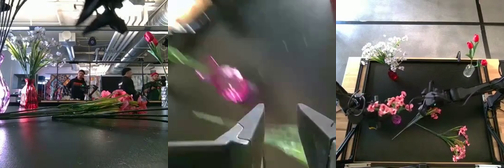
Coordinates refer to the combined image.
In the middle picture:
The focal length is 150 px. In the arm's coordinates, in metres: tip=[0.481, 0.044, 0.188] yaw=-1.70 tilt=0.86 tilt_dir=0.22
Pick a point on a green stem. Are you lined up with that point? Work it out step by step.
Green stem: pixel (283, 137)
Spot straight below the gripper: (313, 136)
Error right in the picture ≈ -0.054 m
Error up in the picture ≈ 0.000 m
Picture right, in the arm's axes = (cos(yaw), sin(yaw)) = (cos(-1.70), sin(-1.70)) = (-0.129, -0.992)
Picture up, in the arm's axes = (-sin(yaw), cos(yaw)) = (0.992, -0.129)
Move = error right × picture right + error up × picture up = -0.054 × (-0.129, -0.992) + 0.000 × (0.992, -0.129) = (0.007, 0.054) m
New position = tip + move = (0.481, 0.044) + (0.007, 0.054) = (0.488, 0.098) m
Distance to move = √(0.007² + 0.054²) = 0.054 m
Lined up (within 0.02 m)? 0.054 ≥ 0.02, so no
